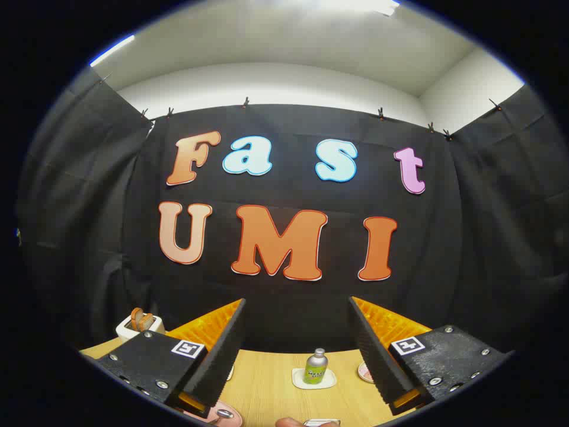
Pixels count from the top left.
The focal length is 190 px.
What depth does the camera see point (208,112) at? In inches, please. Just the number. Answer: 39.2
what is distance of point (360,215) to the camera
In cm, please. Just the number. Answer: 77.4
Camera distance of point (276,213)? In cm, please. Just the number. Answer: 79.2
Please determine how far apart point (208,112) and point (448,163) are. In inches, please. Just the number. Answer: 60.2
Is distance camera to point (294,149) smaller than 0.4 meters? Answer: No.
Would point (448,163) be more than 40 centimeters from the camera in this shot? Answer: Yes.
